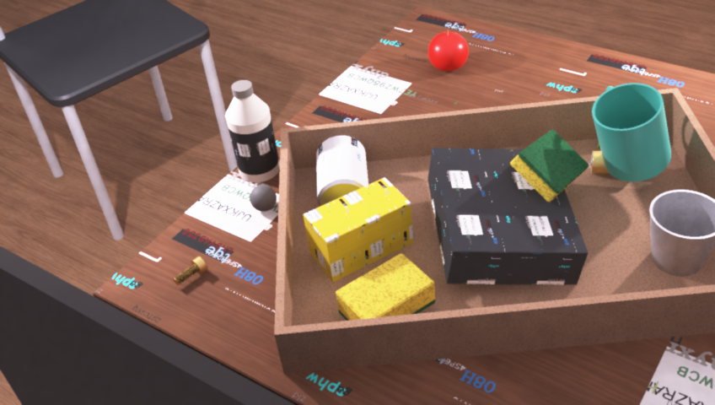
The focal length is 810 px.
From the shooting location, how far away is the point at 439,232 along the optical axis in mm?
1084

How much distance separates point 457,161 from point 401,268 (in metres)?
0.19

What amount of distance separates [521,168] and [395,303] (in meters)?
0.25

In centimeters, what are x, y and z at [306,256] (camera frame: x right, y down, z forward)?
(-7.1, 7.4, 112.7)

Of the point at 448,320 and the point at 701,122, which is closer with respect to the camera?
the point at 448,320

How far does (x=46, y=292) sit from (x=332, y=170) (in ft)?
1.60

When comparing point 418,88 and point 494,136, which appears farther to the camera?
point 418,88

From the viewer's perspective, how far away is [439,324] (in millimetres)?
936

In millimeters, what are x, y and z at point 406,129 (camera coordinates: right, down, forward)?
(75, -111, 1233)

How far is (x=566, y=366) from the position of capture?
95.5 cm

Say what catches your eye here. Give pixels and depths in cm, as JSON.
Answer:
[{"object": "cup", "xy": [684, 221], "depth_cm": 106.0}, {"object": "ball", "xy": [263, 197], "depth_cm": 118.2}, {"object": "sponge", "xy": [549, 164], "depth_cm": 108.5}, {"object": "bolt", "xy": [195, 268], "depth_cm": 111.1}]

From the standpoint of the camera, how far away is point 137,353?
708 mm

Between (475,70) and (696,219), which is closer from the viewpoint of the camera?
(696,219)

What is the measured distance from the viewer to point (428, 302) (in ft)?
3.38

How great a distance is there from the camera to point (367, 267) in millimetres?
1100

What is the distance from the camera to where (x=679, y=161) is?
1.21 metres

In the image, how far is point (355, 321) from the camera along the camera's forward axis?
938 millimetres

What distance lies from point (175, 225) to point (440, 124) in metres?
0.42
